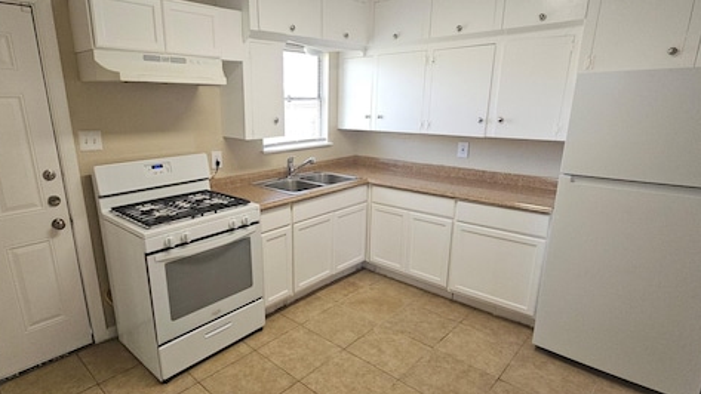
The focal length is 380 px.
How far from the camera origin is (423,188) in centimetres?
299

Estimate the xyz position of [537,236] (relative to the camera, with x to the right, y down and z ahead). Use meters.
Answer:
(1.17, 0.25, 2.58)

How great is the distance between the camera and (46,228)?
2016mm

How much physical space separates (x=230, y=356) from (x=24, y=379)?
1.16 m

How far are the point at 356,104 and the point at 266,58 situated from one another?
3.67ft

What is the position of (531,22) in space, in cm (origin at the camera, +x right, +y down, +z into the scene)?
(115, -112, 266)

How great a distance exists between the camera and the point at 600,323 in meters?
2.25

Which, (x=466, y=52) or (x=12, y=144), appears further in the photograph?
(x=466, y=52)

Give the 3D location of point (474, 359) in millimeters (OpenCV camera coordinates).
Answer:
(743, 996, 2415)

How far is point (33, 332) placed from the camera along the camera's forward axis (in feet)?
6.66

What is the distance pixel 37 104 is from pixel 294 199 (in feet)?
5.18

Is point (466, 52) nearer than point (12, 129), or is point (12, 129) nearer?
point (12, 129)

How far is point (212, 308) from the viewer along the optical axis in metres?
2.19

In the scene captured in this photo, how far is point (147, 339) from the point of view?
6.61 feet

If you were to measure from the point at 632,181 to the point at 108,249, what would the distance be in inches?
113

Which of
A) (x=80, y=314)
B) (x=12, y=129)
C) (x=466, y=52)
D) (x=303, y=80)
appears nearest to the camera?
(x=12, y=129)

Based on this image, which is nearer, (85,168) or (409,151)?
(85,168)

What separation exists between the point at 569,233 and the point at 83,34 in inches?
111

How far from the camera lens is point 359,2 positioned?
3.28 meters

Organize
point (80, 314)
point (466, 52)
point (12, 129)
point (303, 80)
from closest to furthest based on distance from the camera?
1. point (12, 129)
2. point (80, 314)
3. point (466, 52)
4. point (303, 80)

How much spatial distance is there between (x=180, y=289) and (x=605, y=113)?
2382 mm

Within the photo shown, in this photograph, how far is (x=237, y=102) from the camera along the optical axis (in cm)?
269

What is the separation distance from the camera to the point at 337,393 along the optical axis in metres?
2.04
